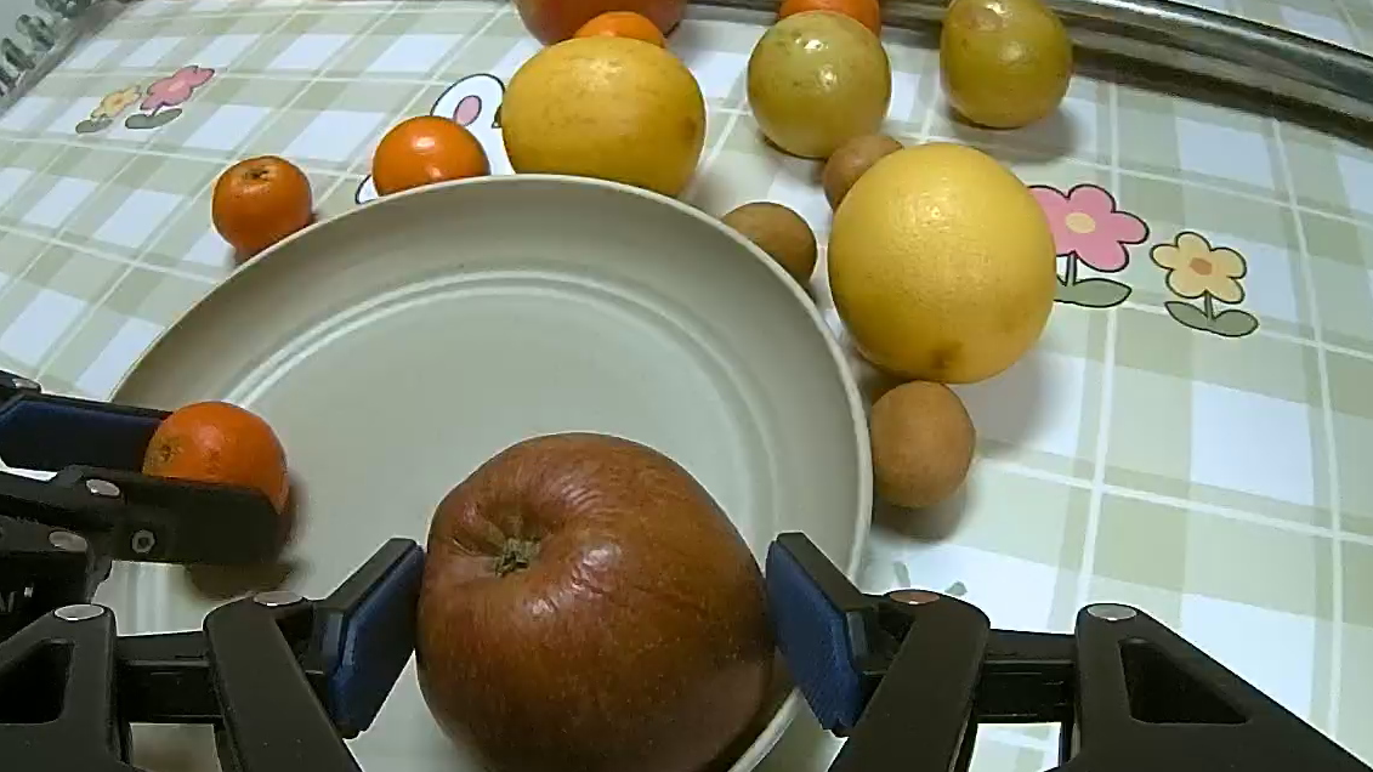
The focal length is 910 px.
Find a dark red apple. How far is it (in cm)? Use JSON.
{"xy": [594, 637], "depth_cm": 11.2}
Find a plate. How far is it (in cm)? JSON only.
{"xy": [426, 330], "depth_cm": 25.4}
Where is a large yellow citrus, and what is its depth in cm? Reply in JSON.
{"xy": [939, 243], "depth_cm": 18.8}
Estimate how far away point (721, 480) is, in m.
0.201
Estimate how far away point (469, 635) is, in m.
0.116
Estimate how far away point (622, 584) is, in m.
0.116
